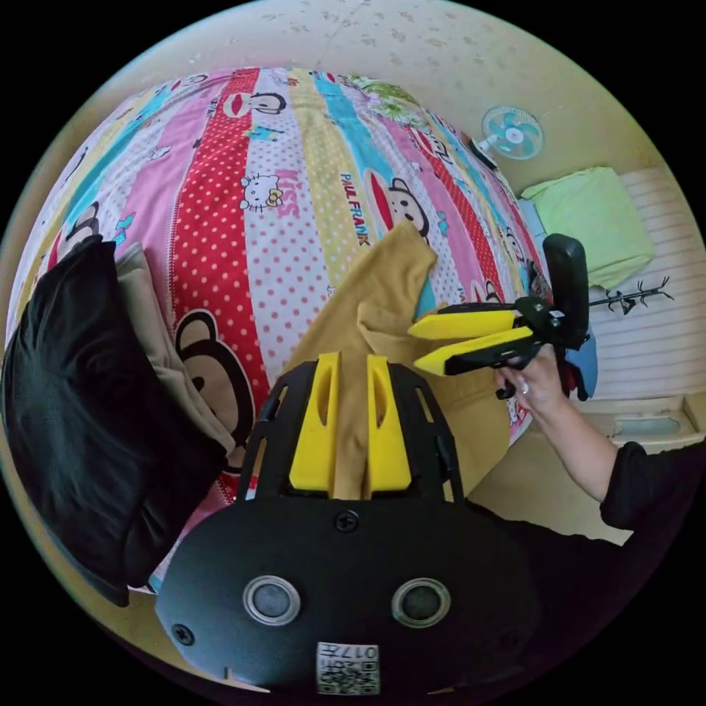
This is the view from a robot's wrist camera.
### Which one is closer up, the spot at pixel (194,348) or the spot located at (371,309)?
The spot at pixel (194,348)

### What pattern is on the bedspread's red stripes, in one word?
Dots

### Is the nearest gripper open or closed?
Partly open

### At what distance from the camera does the spot at pixel (199,228) appear, in inches?
7.4 inches

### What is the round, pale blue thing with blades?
It is an electric fan.

### Which sits in front relative to the camera, the spot at pixel (533,432) or the spot at pixel (340,240)?
The spot at pixel (340,240)

### By what amount is the spot at pixel (342,218) deeper than the spot at pixel (215,314), in inches?
3.1 inches

